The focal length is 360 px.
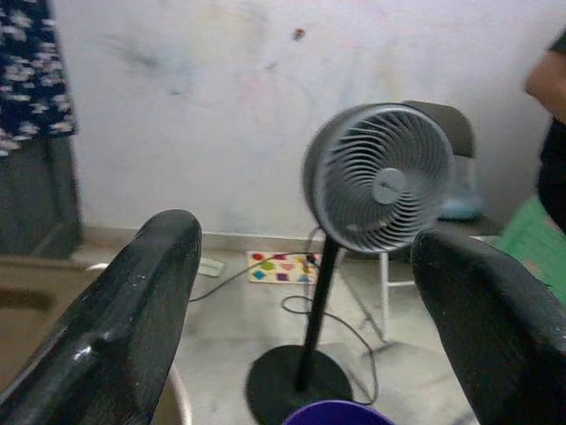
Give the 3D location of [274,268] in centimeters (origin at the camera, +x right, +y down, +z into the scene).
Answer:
(-4.3, 21.2, 136.3)

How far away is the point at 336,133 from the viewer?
540mm

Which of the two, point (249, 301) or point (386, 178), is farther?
point (249, 301)

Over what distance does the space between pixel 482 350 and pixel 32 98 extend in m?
1.03

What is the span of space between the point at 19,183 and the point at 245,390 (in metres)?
0.77

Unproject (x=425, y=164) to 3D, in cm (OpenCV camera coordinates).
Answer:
(23.2, -8.0, 59.6)

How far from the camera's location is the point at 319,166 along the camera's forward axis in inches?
21.62

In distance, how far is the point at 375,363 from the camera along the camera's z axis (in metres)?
1.04

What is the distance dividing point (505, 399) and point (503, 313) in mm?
15

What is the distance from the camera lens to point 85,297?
6.1 centimetres

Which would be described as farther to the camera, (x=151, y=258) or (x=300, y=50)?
(x=300, y=50)

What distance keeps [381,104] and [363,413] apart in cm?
52.2

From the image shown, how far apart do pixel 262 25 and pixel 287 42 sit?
0.09 meters

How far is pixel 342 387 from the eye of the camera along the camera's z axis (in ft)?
3.04

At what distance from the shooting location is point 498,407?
0.07m

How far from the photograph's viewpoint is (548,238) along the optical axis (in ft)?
3.00

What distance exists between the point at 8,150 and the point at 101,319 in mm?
887

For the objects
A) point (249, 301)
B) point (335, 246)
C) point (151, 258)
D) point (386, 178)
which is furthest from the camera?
point (249, 301)

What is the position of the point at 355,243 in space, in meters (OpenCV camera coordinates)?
(0.116, 0.053, 0.603)

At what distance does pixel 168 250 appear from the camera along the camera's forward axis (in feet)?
0.24

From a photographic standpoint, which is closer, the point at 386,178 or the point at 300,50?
the point at 386,178

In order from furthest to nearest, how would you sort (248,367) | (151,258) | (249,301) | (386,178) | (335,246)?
(249,301) > (248,367) > (335,246) > (386,178) > (151,258)

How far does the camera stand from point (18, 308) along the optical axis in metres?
0.24
